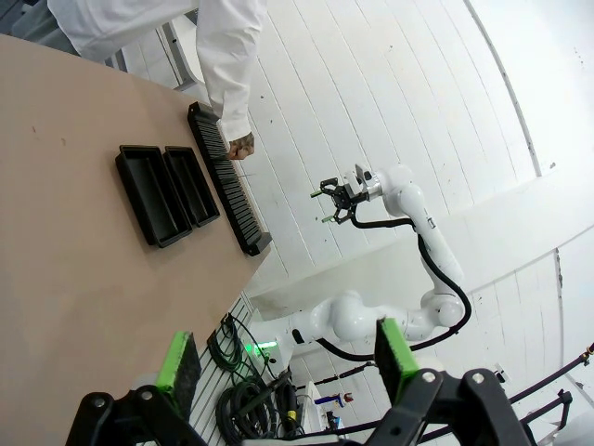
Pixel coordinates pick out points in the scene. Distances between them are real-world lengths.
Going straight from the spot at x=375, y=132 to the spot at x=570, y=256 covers 72.9 inches.
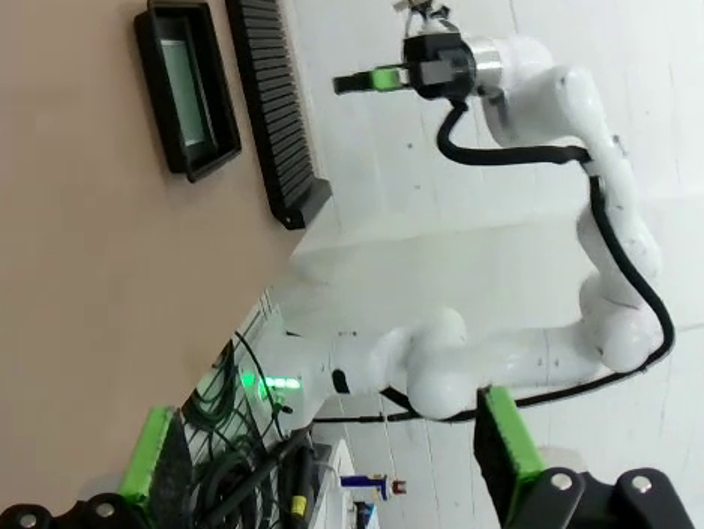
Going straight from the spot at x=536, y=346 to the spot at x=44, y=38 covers 30.9 inches.
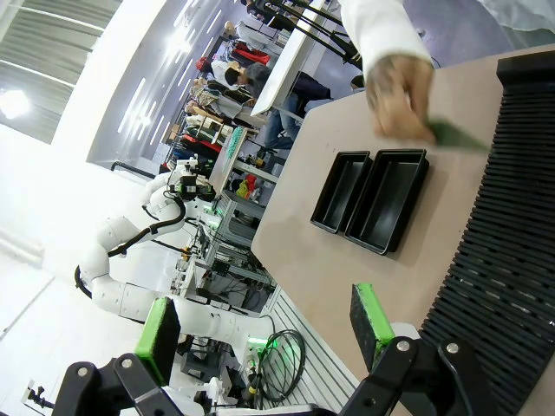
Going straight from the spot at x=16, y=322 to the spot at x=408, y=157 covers 154.3 inches.
